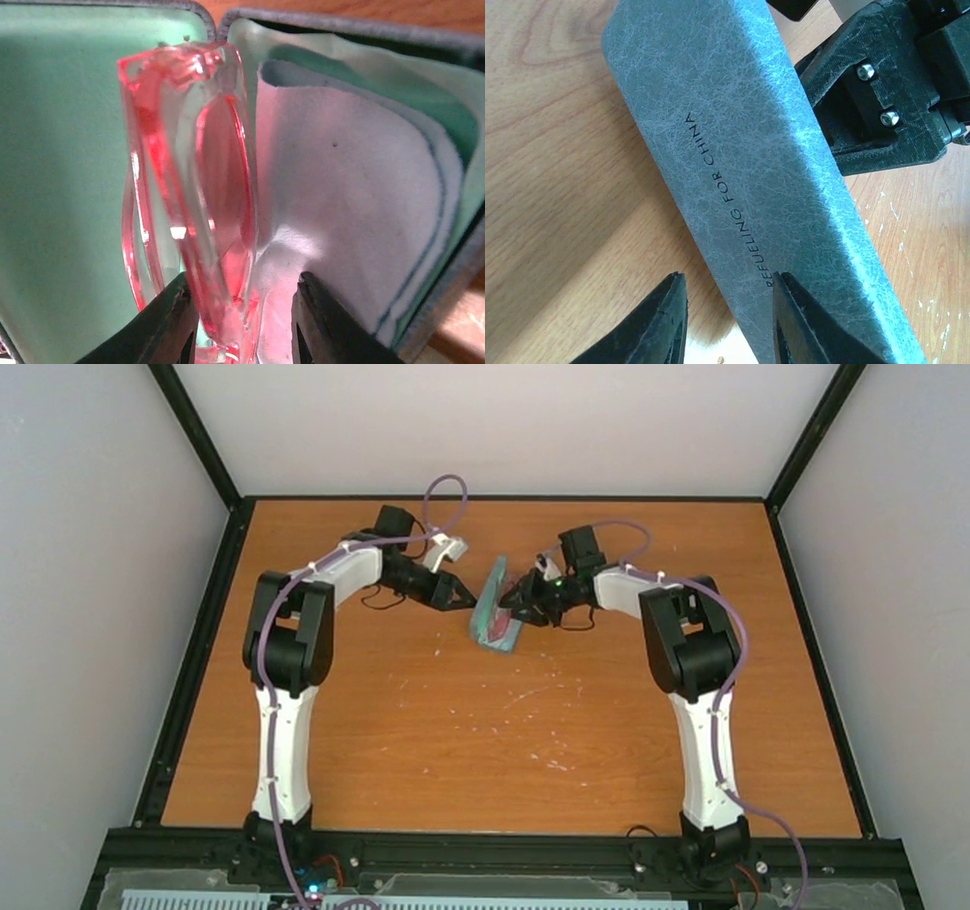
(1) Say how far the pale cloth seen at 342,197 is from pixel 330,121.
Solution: About 0.018 m.
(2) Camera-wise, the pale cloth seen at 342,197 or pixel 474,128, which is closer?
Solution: Pixel 474,128.
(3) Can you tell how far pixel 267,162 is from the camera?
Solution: About 0.089 m.
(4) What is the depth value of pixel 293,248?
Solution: About 0.092 m.
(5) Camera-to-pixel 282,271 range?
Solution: About 0.100 m.
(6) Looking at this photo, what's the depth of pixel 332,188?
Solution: About 0.072 m.
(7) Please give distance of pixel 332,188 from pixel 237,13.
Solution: About 0.055 m.
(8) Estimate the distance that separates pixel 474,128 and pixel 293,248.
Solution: About 0.057 m.
